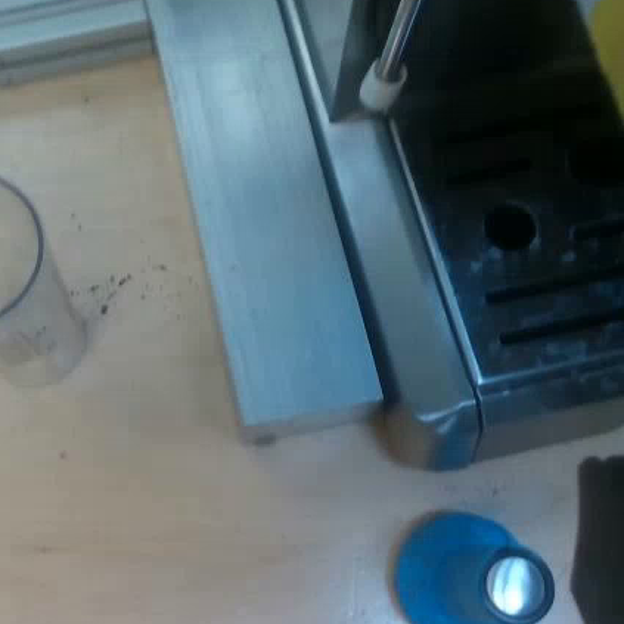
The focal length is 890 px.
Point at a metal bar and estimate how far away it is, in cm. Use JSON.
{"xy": [272, 235], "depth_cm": 32.6}
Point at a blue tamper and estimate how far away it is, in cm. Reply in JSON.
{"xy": [471, 581], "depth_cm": 28.5}
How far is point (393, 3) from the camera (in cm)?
27.0
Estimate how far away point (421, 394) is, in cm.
30.5
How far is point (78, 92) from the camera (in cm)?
40.2
